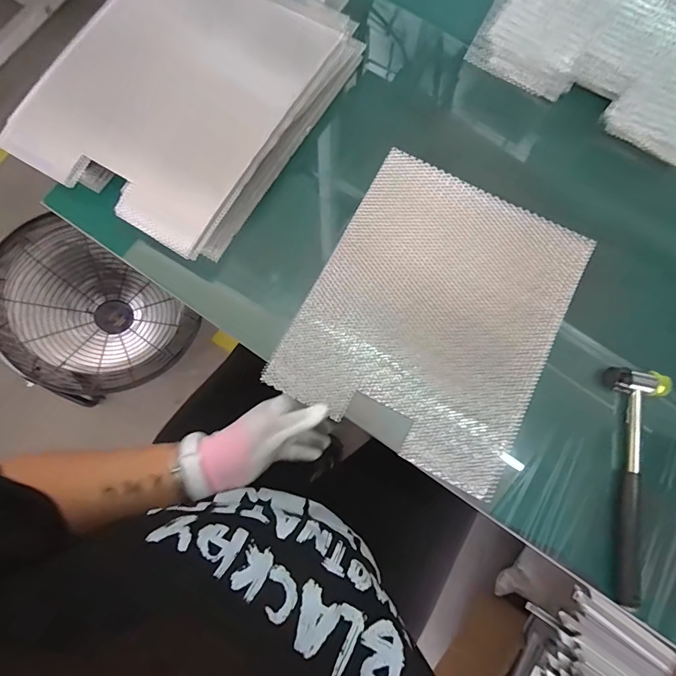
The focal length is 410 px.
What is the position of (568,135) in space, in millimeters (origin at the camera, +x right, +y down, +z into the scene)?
(341, -299, 611)

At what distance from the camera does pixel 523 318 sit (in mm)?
485

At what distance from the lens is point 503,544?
1110 millimetres

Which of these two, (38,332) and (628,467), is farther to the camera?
(38,332)

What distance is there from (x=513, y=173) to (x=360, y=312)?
434 mm

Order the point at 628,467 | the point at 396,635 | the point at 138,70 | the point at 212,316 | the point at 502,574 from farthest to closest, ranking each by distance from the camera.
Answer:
1. the point at 502,574
2. the point at 212,316
3. the point at 138,70
4. the point at 628,467
5. the point at 396,635

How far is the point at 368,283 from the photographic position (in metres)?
0.49

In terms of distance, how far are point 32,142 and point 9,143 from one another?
2.4 cm

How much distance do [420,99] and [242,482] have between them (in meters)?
0.86

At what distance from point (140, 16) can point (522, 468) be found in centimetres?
125.3

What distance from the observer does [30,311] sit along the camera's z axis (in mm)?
841

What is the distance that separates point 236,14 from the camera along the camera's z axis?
1.650 ft

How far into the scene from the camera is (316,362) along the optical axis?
1.549 feet

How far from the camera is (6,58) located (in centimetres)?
124.5

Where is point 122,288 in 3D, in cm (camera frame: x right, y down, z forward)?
(-47.8, -11.1, 91.5)

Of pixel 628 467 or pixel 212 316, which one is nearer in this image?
pixel 628 467

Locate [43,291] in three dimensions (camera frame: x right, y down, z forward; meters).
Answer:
(-0.601, -0.094, 0.845)

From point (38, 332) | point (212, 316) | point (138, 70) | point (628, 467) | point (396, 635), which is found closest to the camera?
point (396, 635)

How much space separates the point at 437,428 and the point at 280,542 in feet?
0.71

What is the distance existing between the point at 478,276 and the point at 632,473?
10.57 inches

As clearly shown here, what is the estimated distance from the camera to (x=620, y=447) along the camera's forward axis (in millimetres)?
461

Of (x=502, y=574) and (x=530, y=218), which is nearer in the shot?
(x=530, y=218)

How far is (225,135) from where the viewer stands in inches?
22.72
